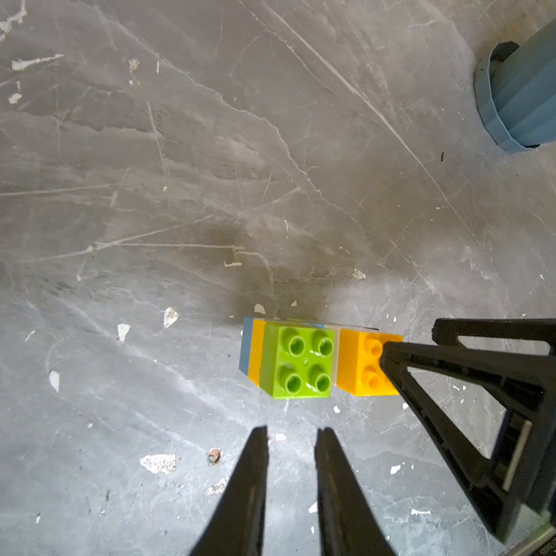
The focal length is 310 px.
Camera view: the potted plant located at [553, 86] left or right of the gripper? right
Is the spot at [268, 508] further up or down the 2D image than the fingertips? down
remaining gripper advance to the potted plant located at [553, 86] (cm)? 31.2
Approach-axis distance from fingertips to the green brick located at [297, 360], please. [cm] 6.5
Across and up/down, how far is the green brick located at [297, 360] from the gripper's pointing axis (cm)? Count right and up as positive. 0.5, -2.7
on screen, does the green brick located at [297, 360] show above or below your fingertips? above
